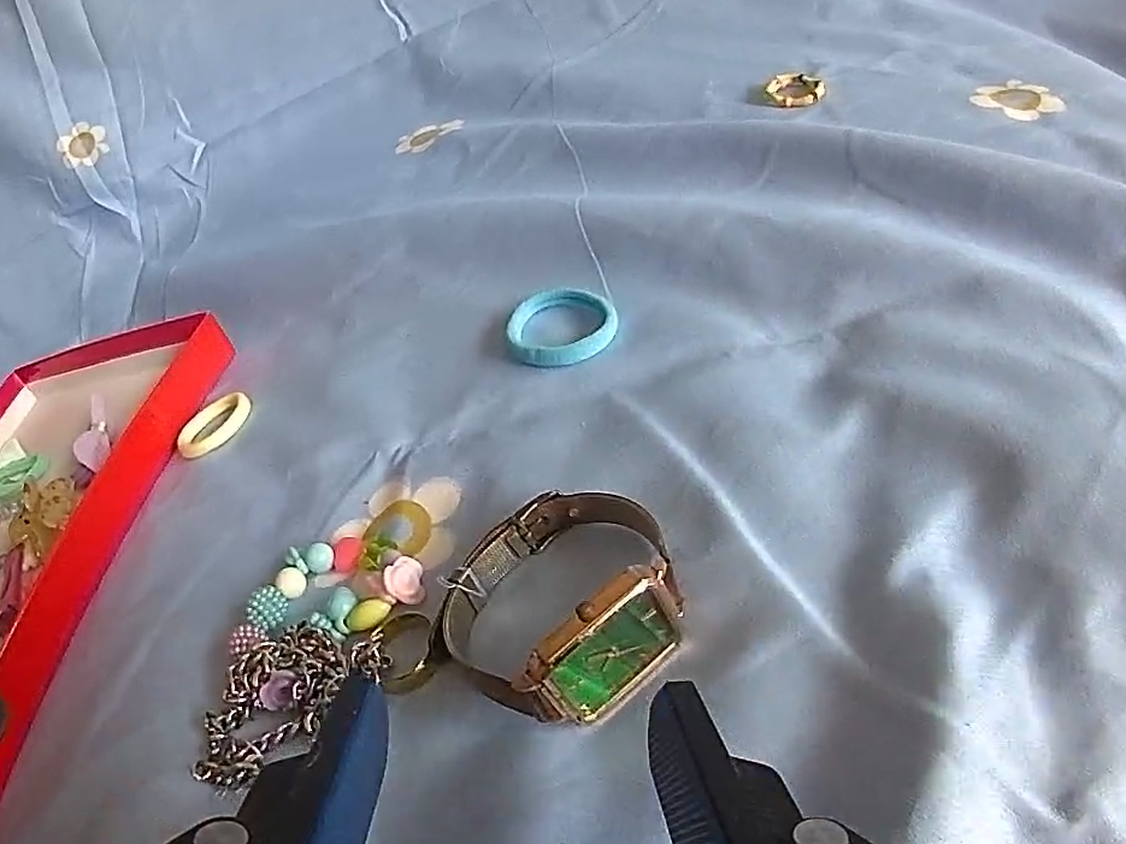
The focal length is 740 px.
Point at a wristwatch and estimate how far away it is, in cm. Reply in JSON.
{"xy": [618, 633], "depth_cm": 14.8}
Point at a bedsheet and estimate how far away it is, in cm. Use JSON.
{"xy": [1026, 389], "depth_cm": 15.4}
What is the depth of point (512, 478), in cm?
21.6
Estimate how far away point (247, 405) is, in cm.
31.0
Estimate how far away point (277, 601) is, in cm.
21.5
